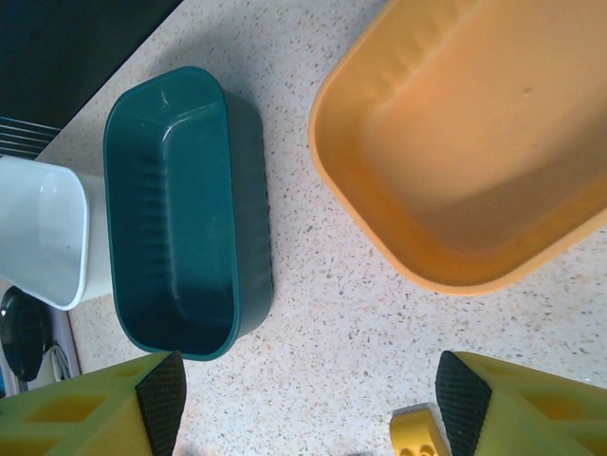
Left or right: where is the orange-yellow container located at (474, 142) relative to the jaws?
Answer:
right
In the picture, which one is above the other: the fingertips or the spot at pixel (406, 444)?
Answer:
the fingertips
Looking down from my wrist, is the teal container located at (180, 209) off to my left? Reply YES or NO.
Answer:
YES
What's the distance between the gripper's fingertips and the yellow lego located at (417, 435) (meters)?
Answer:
0.219
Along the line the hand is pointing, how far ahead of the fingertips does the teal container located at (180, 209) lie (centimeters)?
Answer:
30.5
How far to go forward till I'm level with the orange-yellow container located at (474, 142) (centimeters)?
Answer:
18.4
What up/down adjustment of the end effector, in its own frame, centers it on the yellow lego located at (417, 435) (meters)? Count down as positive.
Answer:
0.175
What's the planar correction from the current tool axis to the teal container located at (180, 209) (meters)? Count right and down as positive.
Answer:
[-0.138, 0.085]
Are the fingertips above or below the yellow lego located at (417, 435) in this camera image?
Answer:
above
